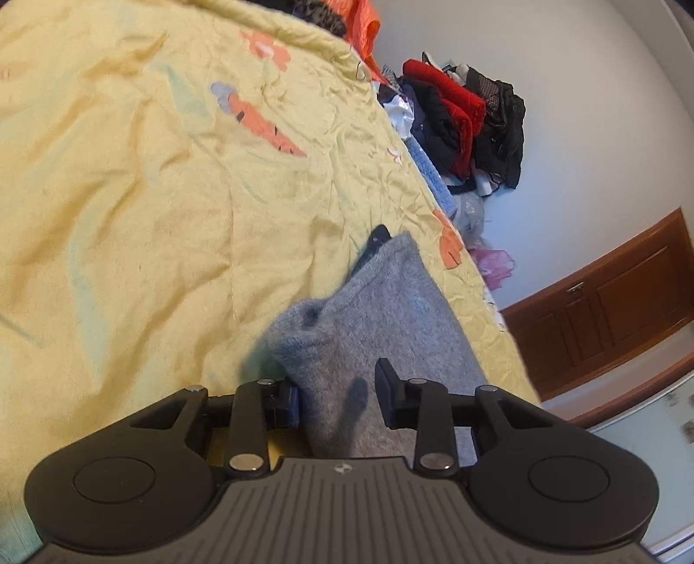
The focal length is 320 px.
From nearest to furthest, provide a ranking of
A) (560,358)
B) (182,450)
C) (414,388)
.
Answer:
1. (182,450)
2. (414,388)
3. (560,358)

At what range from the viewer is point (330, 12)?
0.52 meters

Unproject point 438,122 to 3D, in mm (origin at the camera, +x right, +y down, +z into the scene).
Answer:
(460, -799, 1363)

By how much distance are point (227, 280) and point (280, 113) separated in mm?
205

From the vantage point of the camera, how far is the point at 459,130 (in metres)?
1.41

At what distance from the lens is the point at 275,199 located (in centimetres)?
20.5

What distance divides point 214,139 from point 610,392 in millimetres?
2760

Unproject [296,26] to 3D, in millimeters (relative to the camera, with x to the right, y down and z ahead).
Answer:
(-74, -421, 390)

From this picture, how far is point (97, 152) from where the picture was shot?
10.9cm

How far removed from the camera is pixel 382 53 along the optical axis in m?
2.07

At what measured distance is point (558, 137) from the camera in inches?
67.43

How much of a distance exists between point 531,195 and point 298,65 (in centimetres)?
209.7

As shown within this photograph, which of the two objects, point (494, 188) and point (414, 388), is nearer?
point (414, 388)

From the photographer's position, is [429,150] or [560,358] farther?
[560,358]

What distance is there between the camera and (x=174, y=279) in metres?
0.12

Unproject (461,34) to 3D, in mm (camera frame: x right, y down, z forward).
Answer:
(890, -1906, 1759)

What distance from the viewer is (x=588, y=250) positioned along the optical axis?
1.83 meters

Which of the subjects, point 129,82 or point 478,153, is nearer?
point 129,82

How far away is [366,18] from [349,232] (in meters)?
0.75

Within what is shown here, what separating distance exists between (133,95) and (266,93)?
0.537ft

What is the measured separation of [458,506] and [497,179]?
83.57 inches

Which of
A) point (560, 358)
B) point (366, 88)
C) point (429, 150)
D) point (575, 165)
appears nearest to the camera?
point (366, 88)

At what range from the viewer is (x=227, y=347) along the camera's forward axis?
0.13 meters
